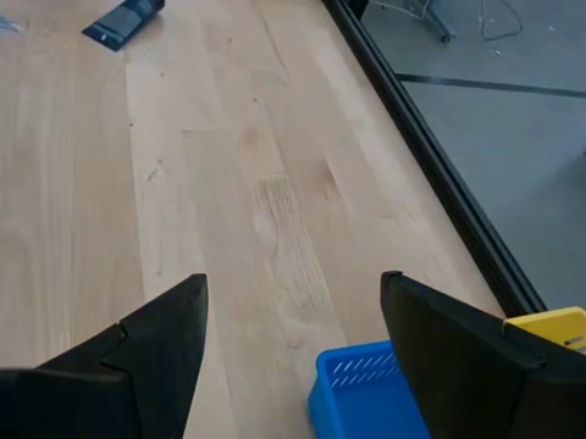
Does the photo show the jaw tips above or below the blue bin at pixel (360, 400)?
Above.

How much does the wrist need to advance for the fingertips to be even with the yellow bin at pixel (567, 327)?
Approximately 0.147 m.

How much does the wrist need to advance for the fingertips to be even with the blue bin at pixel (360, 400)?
Approximately 0.109 m.

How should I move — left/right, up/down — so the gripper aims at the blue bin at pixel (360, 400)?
0.059 m to the right, 0.150 m down.

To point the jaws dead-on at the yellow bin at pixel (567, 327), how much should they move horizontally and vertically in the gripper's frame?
0.219 m to the right, 0.119 m down.

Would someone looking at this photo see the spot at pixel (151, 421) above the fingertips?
No.

